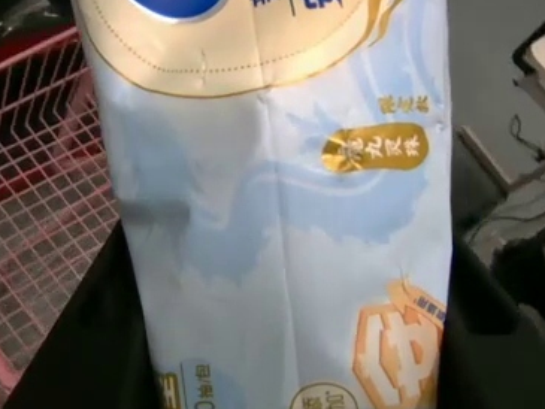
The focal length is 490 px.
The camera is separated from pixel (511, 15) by 2744mm.
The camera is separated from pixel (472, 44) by 2471mm.
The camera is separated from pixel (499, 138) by 2273mm.
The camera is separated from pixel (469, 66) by 2386mm.
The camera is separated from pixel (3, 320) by 1000mm.
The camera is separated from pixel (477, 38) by 2513mm.
